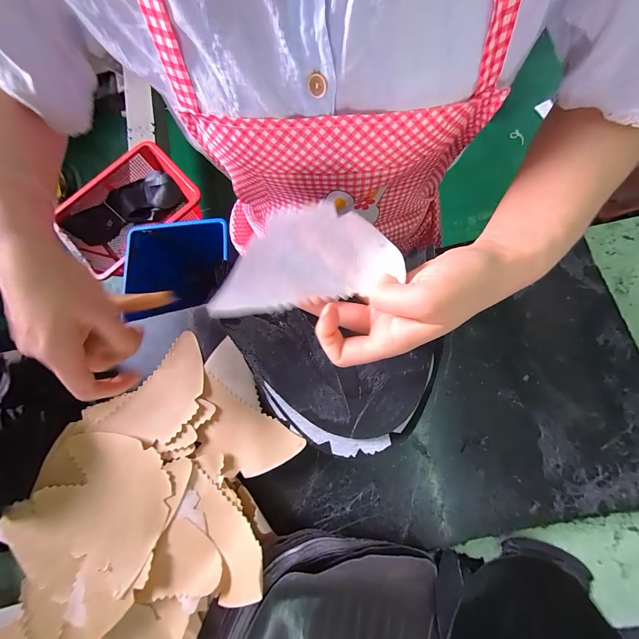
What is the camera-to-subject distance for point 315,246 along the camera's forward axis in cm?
20.5

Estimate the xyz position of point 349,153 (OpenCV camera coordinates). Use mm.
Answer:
(21, -118, 201)

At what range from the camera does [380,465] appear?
0.957ft

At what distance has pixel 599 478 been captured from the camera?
0.891 ft

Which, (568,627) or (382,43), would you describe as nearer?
(382,43)

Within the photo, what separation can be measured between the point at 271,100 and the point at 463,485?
361 mm

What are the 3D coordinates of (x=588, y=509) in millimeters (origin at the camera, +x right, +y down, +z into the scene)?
(255, 180, 267)

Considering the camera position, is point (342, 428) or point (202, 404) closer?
point (342, 428)

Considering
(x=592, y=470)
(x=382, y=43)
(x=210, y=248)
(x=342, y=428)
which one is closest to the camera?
(x=382, y=43)

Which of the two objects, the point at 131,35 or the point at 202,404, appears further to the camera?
the point at 202,404

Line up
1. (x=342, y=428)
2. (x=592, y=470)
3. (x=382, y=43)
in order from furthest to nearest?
(x=592, y=470) > (x=342, y=428) > (x=382, y=43)

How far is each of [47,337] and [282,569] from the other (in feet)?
0.905

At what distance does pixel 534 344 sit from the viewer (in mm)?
303

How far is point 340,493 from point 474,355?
0.665 ft

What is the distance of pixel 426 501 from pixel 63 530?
0.352 meters

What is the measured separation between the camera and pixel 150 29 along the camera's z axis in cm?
15.7

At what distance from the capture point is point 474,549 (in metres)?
0.290

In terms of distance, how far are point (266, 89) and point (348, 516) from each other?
359mm

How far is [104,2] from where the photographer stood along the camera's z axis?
0.506ft

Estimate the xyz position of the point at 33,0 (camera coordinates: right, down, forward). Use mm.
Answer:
(-169, -189, 167)

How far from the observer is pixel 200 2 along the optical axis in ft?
0.460

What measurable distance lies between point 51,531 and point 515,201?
49.8cm

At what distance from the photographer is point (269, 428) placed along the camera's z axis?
0.296m
